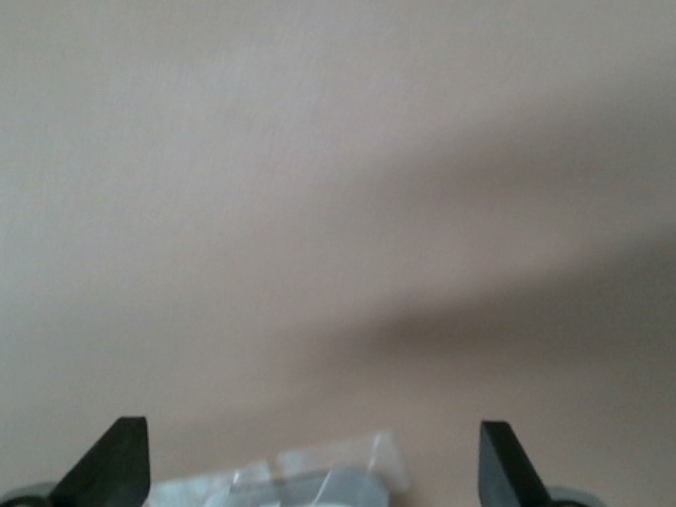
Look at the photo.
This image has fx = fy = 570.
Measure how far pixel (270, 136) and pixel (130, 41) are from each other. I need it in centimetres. 7.2 cm
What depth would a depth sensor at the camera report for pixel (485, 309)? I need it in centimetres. 23.4 cm
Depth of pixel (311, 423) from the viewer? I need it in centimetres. 26.4 cm
